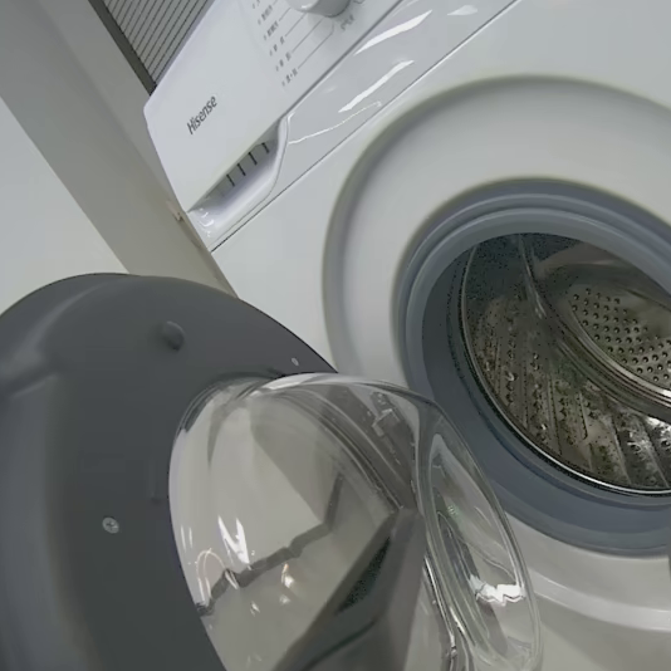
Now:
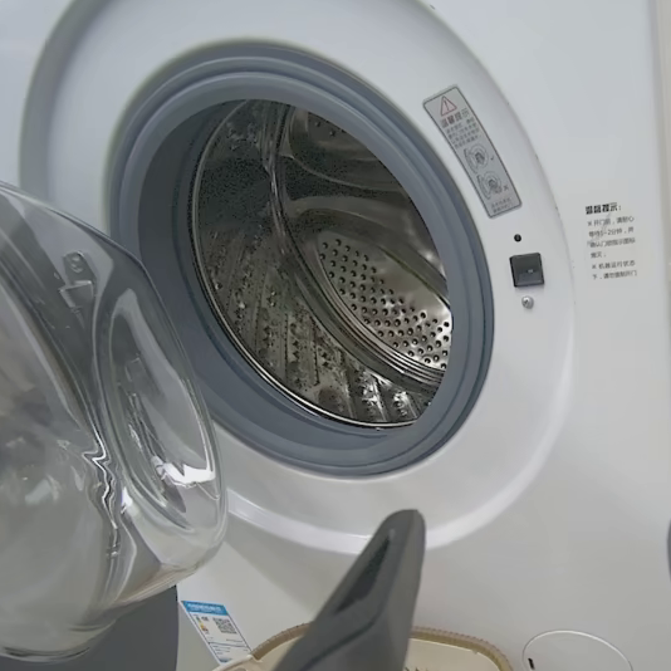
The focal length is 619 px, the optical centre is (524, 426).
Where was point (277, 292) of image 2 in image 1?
[538, 355]
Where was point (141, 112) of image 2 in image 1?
[412, 259]
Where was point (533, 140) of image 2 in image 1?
out of view
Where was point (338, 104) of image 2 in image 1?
[588, 222]
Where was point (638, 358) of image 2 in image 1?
out of view
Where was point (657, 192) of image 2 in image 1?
out of view
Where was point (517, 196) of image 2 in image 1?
out of view
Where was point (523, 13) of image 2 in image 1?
out of view
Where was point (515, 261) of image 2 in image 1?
out of view
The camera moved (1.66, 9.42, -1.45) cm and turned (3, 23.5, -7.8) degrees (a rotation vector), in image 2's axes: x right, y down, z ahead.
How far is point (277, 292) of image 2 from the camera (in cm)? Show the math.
In image 1: (538, 355)
Lens distortion: small
Corrected for the turn = (538, 355) rotated by (-3, -23.5, 7.8) degrees = (281, 368)
Disparity in y = 368 − 292 = 76 px
Pixels from centre = 368 − 426 = -58 px
Depth = (focal length × move down − pixels from centre × move ahead) ÷ disparity = (619 × 9.42 − (-58) × (-1.45)) ÷ 76 = (5830.98 − 84.1) ÷ 76 = 5746.88 ÷ 76 = 75.6 cm
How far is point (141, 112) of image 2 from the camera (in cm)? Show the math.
In image 1: (412, 259)
Lens distortion: too large to triangulate
Estimated depth ≈ 42.9 cm
